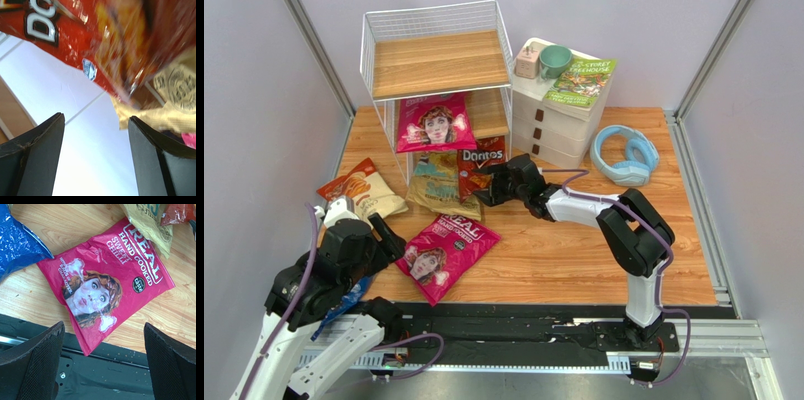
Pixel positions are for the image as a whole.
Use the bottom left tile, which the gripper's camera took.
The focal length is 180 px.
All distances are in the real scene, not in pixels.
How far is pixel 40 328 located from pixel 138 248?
252 millimetres

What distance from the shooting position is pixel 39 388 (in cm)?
9.3

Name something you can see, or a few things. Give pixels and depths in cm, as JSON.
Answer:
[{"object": "magenta bag", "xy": [107, 286], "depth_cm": 32.4}]

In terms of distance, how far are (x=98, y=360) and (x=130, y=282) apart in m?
0.187

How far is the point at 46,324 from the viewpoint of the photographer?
0.349 m

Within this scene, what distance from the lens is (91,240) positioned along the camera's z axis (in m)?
0.336

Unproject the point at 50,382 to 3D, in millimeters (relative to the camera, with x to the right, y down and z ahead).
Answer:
(-30, 50, 111)

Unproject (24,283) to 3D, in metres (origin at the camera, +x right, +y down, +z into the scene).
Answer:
(-0.135, -0.034, 0.329)

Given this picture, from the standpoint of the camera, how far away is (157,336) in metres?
0.110

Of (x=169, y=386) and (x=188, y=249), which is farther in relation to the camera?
(x=188, y=249)

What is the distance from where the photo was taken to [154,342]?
113 mm

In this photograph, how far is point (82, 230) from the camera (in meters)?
0.356

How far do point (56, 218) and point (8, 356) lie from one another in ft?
1.040

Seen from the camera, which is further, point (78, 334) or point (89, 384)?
point (89, 384)

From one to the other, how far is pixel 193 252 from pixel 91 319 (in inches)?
13.48

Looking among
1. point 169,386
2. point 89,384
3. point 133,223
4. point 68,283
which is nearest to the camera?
point 169,386

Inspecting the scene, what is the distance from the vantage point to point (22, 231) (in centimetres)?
25.2

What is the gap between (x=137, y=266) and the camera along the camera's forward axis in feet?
1.153
